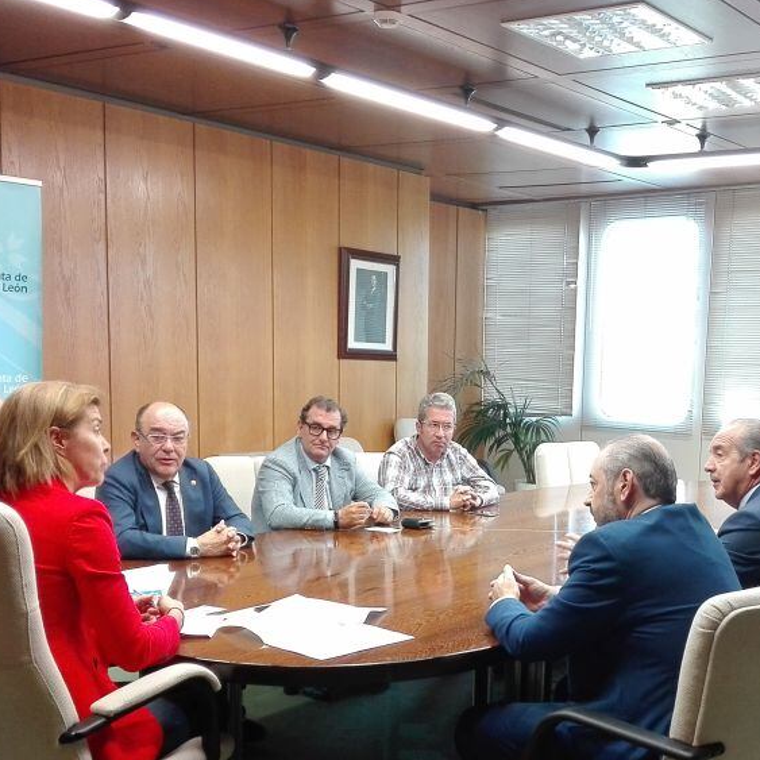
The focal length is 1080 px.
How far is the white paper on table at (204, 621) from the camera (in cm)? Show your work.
Endpoints: (182, 622), (225, 622)
Real span ≈ 10.5 cm
Span in pixels = 225 - 182 = 43 px
Depth = focal length × real span / span in pixels = 1080 × 10.5 / 43 = 263.7 cm
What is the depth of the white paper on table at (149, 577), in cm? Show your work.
Endpoints: (126, 582), (175, 573)
Real span ≈ 14.3 cm
Span in pixels = √((175 - 126)² + (582 - 573)²) = 50 px
Depth = focal length × real span / span in pixels = 1080 × 14.3 / 50 = 308.9 cm
